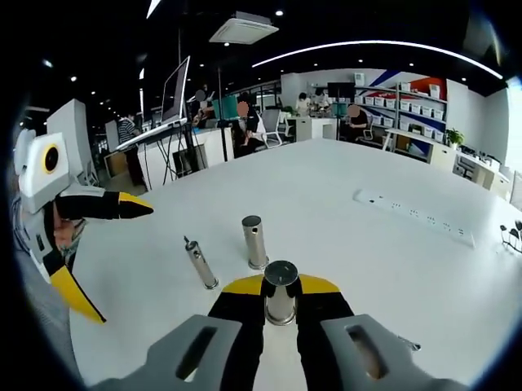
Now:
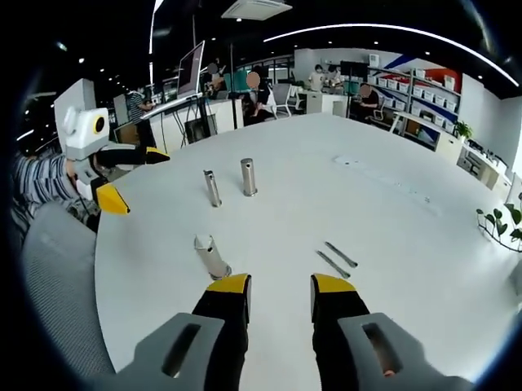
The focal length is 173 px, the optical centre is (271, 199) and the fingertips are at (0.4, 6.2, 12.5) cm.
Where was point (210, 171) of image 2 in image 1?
[194, 243]
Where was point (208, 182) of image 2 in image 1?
[193, 261]
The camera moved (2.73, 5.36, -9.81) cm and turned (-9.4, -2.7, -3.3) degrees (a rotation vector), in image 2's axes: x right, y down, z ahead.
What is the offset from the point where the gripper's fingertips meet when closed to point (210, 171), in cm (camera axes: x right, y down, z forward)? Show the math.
Match in image 1: (194, 243)
Lens distortion: too large to triangulate
Estimated depth: about 24.8 cm
Right of the camera: about -9.4 cm
Down from the camera: about -4.2 cm
Offset = (right, down, depth) - fingertips = (-9.4, -4.2, 24.8) - (0.4, 6.2, 12.5) = (-9.8, -10.4, 12.3) cm
Between the fingers? no
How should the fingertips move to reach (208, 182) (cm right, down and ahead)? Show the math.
Match in image 1: (193, 261)
Lens distortion: too large to triangulate
Estimated depth: about 25.1 cm
Right of the camera: about -9.7 cm
Down from the camera: about -2.5 cm
Offset = (right, down, depth) - fingertips = (-9.7, -2.5, 25.1) - (0.4, 6.2, 12.5) = (-10.1, -8.7, 12.6) cm
Between the fingers? no
